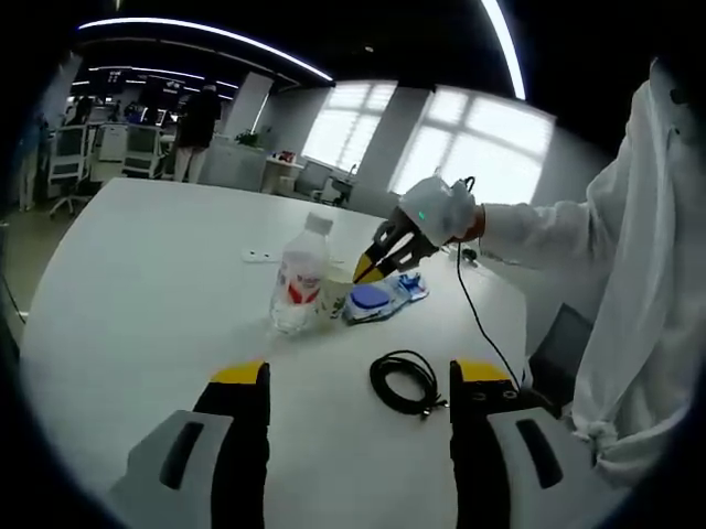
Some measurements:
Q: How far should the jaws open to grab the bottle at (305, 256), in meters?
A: 0.05 meters
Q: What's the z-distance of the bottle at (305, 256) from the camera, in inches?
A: 11 inches
